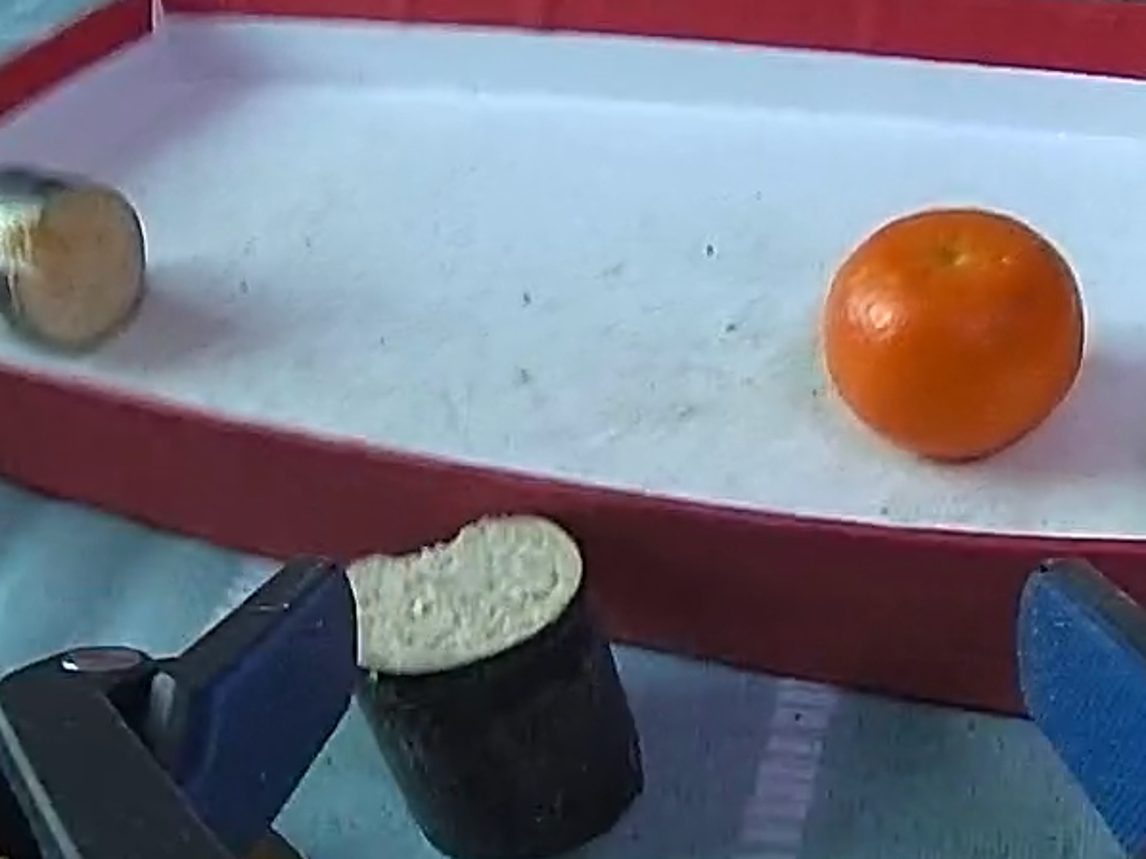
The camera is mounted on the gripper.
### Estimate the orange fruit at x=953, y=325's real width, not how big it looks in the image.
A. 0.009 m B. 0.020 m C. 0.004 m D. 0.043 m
D. 0.043 m

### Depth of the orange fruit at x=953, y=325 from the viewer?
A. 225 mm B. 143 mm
A. 225 mm

